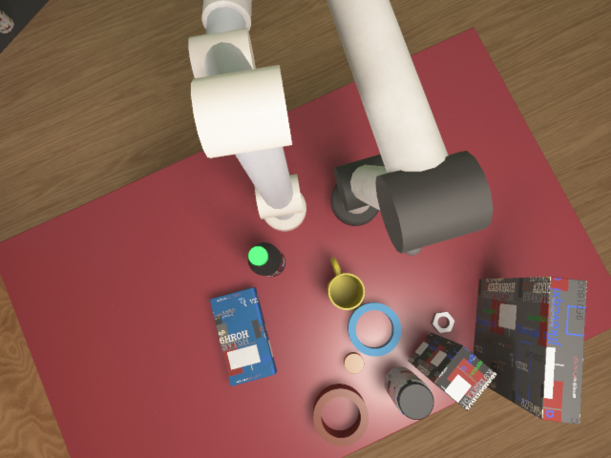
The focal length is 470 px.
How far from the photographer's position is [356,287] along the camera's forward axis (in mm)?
965

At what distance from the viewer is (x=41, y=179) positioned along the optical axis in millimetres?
1795

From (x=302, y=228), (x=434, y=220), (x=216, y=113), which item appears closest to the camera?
(x=216, y=113)

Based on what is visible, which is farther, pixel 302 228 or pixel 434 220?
pixel 302 228

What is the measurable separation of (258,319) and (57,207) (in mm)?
1230

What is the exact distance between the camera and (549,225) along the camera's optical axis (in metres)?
0.976

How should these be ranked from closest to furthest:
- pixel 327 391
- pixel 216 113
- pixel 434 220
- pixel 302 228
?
pixel 216 113, pixel 434 220, pixel 327 391, pixel 302 228

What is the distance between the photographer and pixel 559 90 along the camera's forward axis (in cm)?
179.6

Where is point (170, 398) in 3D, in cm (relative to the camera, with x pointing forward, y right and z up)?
(95.0, -27.4, -34.4)

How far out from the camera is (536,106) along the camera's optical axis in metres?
1.790

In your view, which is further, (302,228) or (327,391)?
(302,228)

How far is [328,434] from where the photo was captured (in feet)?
2.919

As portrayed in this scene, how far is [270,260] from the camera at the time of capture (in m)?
0.803

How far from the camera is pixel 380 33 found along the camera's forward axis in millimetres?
457

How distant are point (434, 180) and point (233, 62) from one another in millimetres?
238

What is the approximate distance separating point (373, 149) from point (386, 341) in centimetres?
40.3

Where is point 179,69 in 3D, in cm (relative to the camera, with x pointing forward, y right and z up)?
(183.7, -49.6, 62.7)

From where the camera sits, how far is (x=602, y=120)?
1.778 metres

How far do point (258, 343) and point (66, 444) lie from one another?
44.1 cm

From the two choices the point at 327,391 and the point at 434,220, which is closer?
the point at 434,220

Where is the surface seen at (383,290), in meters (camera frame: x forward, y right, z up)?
(0.967, 0.161, -0.127)

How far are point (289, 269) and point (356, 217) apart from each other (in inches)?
6.95

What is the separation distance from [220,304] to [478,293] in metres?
0.525
